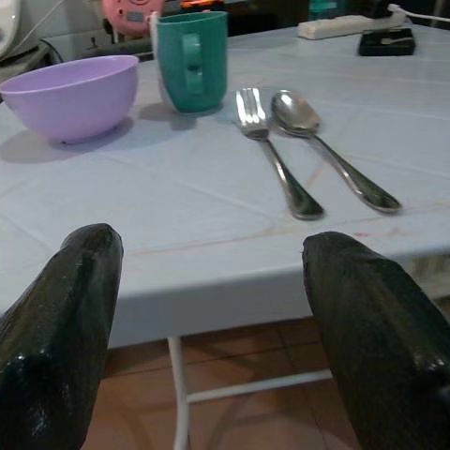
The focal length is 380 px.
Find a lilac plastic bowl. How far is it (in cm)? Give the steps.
Pixel: (73, 100)
Edge pixels: (16, 114), (137, 87)
Apparent size = √((137 − 16)² + (114 − 87)²) = 124 px
Real size ≈ 12.0 cm
Distance = focal length × real size ÷ apparent size = 380 × 12.0 ÷ 124 = 36.8 cm
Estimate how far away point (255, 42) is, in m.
0.754
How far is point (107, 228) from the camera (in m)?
0.098
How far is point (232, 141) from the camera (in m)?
0.354
